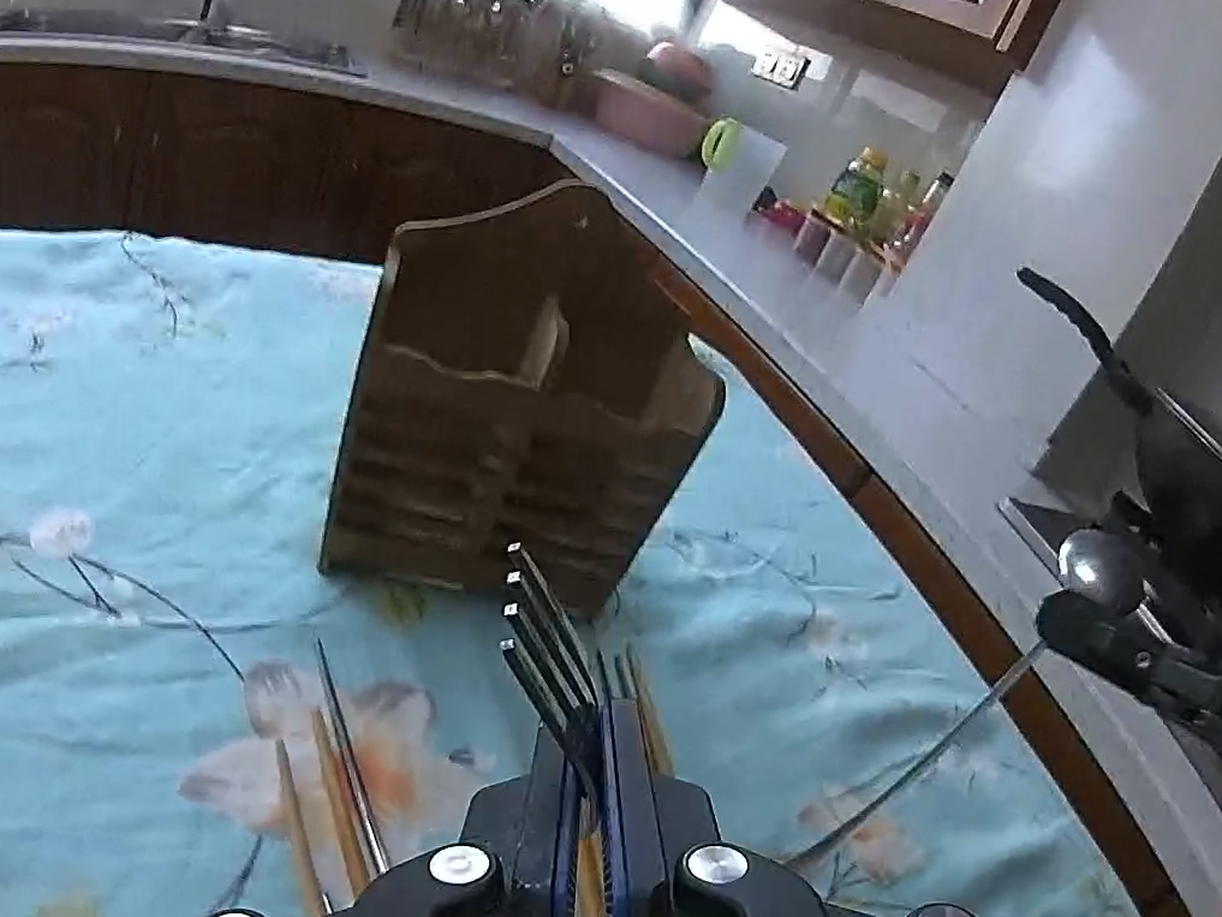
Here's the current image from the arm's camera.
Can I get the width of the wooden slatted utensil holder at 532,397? 5.7 inches
